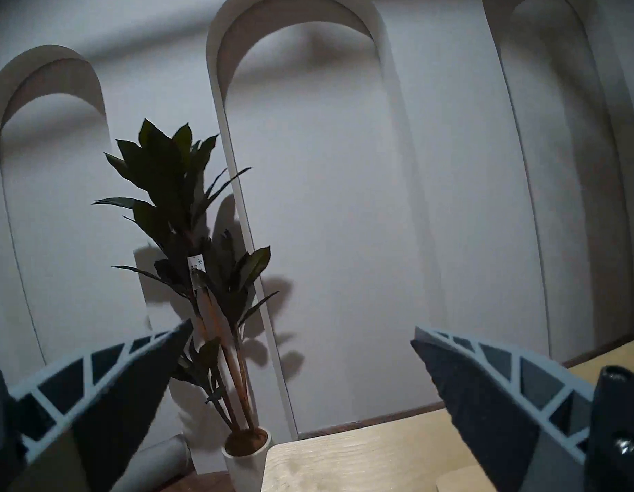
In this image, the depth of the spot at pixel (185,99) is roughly 1.35 m.
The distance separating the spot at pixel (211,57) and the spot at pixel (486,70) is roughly 1.25 m.
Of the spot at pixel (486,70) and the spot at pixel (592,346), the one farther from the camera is the spot at pixel (592,346).
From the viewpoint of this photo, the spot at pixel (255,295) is 1.44 m away.
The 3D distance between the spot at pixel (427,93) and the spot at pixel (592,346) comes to 1.71 m.
